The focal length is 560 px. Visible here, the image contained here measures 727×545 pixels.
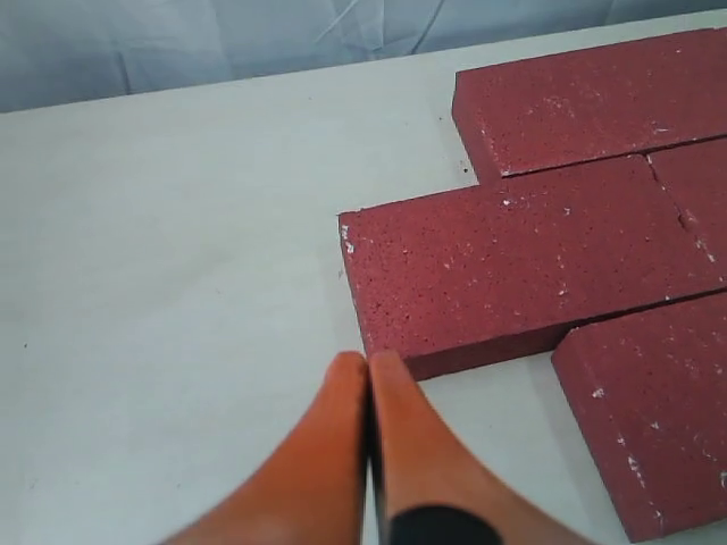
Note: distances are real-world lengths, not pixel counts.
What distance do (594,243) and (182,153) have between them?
35.5 cm

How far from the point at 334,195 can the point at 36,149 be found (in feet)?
0.911

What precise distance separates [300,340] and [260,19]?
0.315 m

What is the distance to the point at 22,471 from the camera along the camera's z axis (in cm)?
36.7

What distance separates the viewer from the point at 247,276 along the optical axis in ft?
1.444

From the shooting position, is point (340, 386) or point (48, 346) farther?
point (48, 346)

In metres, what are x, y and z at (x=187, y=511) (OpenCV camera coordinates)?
(-0.109, 0.165, 0.352)

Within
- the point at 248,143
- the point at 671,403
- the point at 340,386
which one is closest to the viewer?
the point at 340,386

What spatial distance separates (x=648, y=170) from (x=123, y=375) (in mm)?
412

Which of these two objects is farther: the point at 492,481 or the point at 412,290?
the point at 412,290

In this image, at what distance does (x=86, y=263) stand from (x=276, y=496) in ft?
1.428

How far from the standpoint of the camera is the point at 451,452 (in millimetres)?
78

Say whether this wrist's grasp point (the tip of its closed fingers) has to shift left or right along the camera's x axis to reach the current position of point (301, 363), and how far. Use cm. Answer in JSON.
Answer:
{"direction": "left", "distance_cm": 4.5}

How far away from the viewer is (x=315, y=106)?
21.15 inches

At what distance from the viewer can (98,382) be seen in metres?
0.397

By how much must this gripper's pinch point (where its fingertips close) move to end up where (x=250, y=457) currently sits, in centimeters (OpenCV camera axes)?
(-7.5, 10.6, 24.9)

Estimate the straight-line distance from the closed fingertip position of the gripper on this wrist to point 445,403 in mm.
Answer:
281

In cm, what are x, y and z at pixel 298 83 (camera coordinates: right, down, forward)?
(-6.4, -16.2, 55.5)

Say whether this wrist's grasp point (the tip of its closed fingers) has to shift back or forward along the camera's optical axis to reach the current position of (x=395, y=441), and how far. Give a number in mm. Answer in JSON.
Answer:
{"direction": "back", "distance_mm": 39}

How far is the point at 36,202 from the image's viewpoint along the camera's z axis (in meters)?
0.482

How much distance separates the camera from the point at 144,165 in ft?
1.647

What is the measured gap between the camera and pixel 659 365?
0.342 meters

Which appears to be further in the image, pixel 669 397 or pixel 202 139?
pixel 202 139

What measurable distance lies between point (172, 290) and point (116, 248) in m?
0.065

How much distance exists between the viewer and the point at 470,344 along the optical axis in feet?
1.162

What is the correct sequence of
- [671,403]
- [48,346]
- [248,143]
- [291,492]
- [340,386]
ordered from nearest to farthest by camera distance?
[291,492]
[340,386]
[671,403]
[48,346]
[248,143]

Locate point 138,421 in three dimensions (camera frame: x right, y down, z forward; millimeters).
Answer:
(-152, 119, 382)
